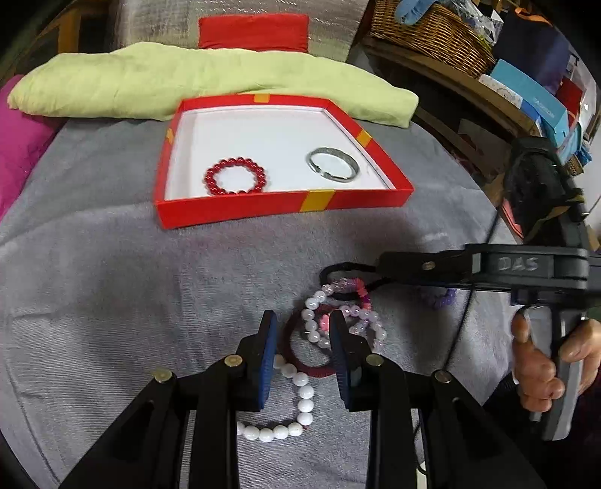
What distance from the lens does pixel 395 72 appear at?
76.4 cm

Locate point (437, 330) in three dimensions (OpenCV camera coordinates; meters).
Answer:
(0.124, 0.065, 0.175)

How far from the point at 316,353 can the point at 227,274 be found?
0.085 metres

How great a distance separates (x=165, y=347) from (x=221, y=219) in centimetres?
11.2

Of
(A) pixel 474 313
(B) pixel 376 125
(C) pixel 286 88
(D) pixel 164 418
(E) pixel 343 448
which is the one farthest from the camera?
(B) pixel 376 125

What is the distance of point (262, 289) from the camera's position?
163 millimetres

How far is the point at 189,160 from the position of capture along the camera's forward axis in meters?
0.220

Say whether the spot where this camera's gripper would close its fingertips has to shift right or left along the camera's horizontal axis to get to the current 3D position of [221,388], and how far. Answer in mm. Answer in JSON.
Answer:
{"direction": "left", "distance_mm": 24}

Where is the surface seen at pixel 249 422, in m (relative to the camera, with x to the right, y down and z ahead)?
(-0.031, 0.099, 0.112)

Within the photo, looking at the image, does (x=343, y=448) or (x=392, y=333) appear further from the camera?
(x=392, y=333)

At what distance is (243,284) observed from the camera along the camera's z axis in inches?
6.35

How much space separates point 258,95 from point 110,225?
0.309 meters

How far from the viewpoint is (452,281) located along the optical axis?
0.101 metres

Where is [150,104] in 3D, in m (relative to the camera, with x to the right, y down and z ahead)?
(-0.235, -0.241, 0.244)

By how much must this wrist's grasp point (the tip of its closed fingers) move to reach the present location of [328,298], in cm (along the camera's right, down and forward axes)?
(2.1, -0.6, 3.3)

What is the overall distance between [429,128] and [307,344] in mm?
995

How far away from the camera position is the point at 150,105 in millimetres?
245

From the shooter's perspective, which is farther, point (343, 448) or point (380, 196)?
point (380, 196)

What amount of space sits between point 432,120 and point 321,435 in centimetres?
103.8

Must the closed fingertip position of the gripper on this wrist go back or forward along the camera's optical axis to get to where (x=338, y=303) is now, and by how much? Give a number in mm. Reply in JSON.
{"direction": "forward", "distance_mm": 34}

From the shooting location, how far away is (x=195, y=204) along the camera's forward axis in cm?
16.0

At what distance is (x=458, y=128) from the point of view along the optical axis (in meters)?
0.659

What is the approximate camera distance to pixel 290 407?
0.405 ft

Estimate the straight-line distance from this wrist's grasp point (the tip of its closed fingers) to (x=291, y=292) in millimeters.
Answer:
38

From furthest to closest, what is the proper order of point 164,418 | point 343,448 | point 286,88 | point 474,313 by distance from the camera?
point 286,88
point 474,313
point 343,448
point 164,418

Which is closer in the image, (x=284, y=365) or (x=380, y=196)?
(x=284, y=365)
